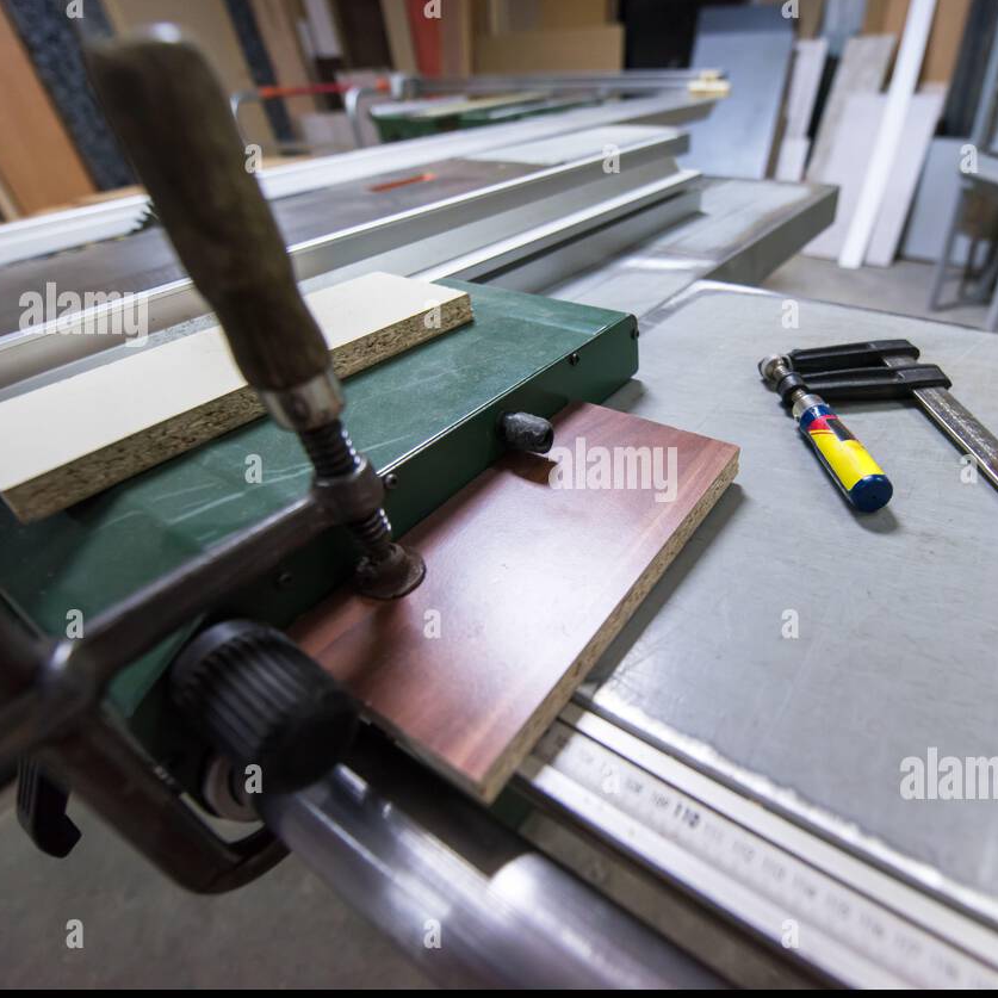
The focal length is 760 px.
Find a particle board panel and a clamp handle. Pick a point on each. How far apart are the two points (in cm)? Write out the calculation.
Particle board panel: pixel (178, 398), depth ≈ 39.2 cm
Clamp handle: pixel (214, 211), depth ≈ 23.8 cm
Difference across the image ≈ 10.5 cm
Depth difference = 39.2 - 23.8 = 15.4 cm
Total distance = √(difference across the image² + depth difference²) = √(10.5² + 15.4²) = 18.6 cm
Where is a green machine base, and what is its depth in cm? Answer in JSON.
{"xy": [270, 472], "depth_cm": 36.8}
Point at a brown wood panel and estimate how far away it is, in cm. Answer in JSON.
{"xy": [519, 593], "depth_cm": 35.2}
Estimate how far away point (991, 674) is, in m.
0.336
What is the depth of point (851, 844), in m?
0.289
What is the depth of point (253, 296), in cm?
25.3
